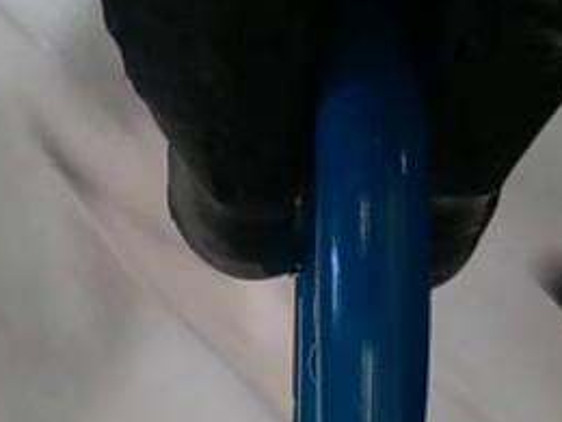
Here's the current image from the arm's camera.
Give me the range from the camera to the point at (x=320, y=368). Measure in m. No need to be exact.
Around 0.07 m.
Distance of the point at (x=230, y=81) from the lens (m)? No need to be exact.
Around 0.07 m.
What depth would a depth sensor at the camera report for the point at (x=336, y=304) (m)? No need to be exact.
Around 0.06 m.
